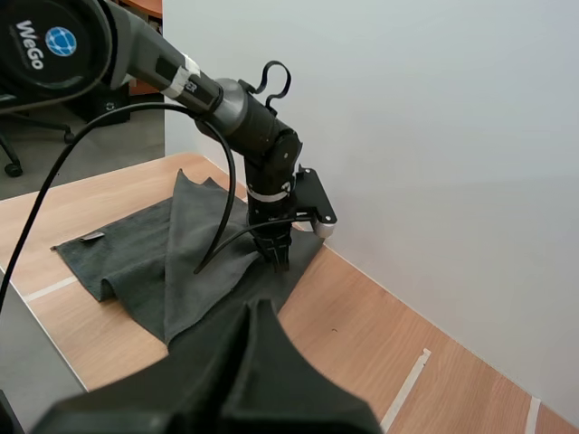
Can you tell how much farther the camera is from the surface at (196, 165) than from the surface at (221, 211), in millimeters? approx. 117 millimetres
Can you tell how much farther the camera is from the surface at (28, 132) than from the surface at (190, 276), in millimeters? approx. 1340 millimetres
how far away is the surface at (84, 317) from the camera in this shot
Give it in millimeters. approx. 459 millimetres
Estimate depth: the surface at (532, 165). Give it in millimeters. approx. 421 millimetres
Distance from camera to the surface at (387, 135): does it exceed 1000 millimetres? Reply YES or NO. NO
Please determine how far apart the surface at (196, 165) and the surface at (221, 211) are. Give it in millimeters. approx. 179 millimetres
